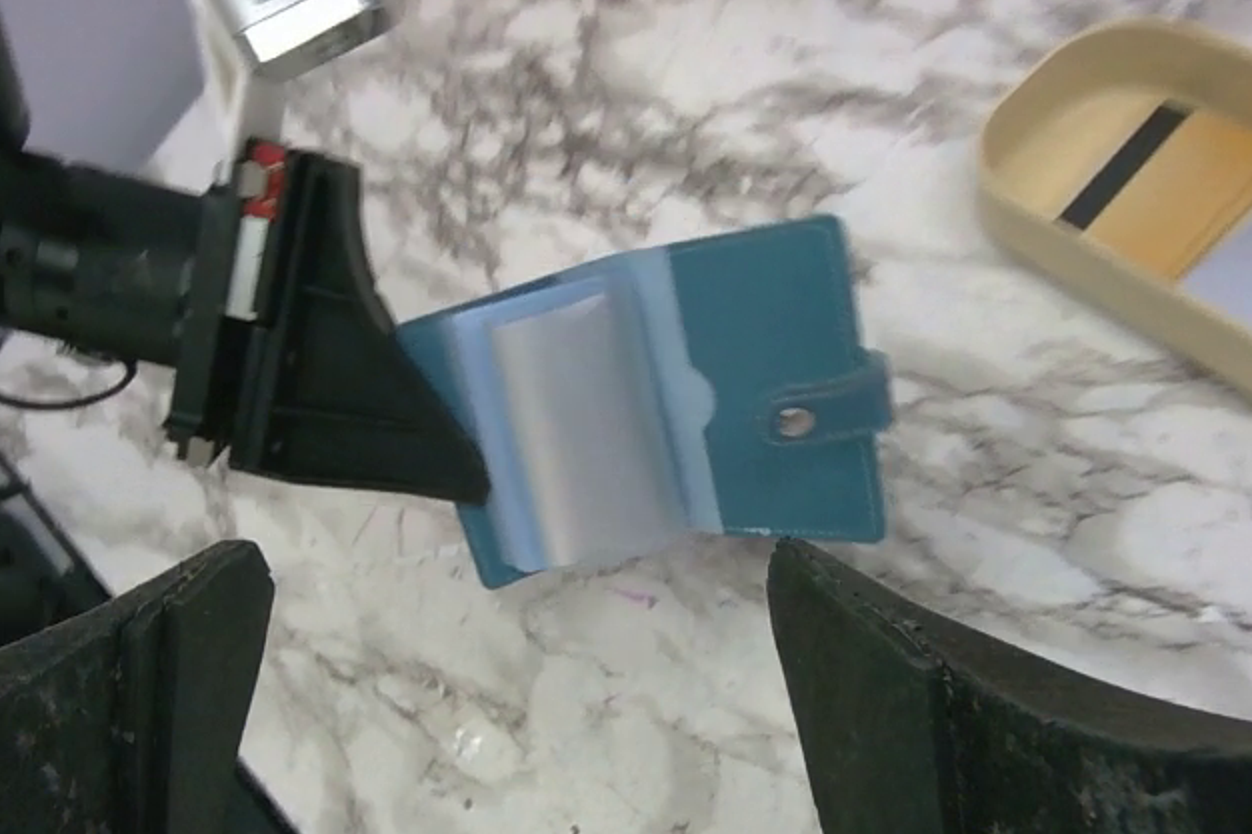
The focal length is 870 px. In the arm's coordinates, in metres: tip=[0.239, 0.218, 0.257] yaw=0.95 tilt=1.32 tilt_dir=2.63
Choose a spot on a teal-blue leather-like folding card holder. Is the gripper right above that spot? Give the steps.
Teal-blue leather-like folding card holder: at (753, 393)
Spot straight below the gripper: (763, 723)
Gap right in the image: about 0.028 m
Gap up in the image: about 0.086 m
Image right, in the arm's axes = (cos(yaw), sin(yaw)) = (cos(0.95), sin(0.95)) = (0.582, 0.813)
Image up, in the arm's axes = (-sin(yaw), cos(yaw)) = (-0.813, 0.582)
Move = gap right * image right + gap up * image up = 0.028 * (0.582, 0.813) + 0.086 * (-0.813, 0.582) = (-0.054, 0.073) m
Target = tip + move = (0.239, 0.218) + (-0.054, 0.073) = (0.185, 0.291) m
Distance to move = sqrt((-0.054)^2 + 0.073^2) = 0.091 m
Lined up (within 0.02 m)? 0.091 >= 0.02, so no
